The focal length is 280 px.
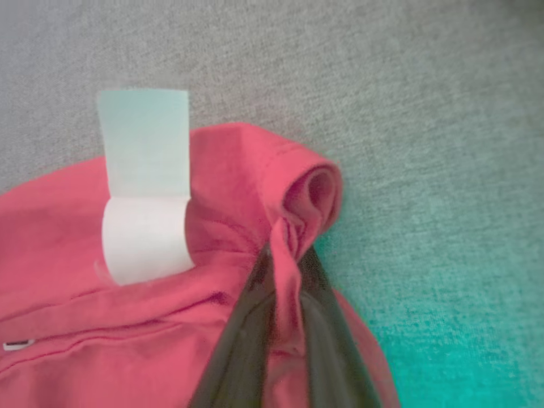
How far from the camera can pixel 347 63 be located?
0.315 feet

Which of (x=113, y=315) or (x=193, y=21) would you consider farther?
(x=193, y=21)

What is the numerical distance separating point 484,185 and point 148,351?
0.402 ft

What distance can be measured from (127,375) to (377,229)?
10.3cm

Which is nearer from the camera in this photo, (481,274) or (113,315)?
(481,274)

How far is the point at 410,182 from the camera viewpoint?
0.084 m

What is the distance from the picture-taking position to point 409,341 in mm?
80

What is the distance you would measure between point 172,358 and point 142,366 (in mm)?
14

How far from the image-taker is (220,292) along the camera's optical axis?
90 millimetres

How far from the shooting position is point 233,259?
0.097 metres

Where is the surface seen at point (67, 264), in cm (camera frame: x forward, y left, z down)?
(11.2, 8.2, 2.5)

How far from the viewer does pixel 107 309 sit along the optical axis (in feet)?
0.324

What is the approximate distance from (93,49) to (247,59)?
0.295 ft

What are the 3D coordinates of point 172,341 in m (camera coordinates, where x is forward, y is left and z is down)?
(0.096, 0.035, 0.048)

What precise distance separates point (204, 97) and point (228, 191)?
0.042m

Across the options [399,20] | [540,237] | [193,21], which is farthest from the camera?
[193,21]

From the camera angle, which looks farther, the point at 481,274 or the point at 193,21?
the point at 193,21

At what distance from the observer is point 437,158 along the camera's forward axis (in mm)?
82

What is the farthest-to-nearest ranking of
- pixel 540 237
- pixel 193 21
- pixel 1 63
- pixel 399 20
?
pixel 1 63 > pixel 193 21 > pixel 399 20 > pixel 540 237

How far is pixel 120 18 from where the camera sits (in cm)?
14.2

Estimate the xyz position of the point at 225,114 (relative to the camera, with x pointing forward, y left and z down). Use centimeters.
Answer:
(11.0, 1.7, -3.4)

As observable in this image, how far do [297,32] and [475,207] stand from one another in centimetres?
8.4

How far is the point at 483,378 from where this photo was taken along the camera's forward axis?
0.072 meters
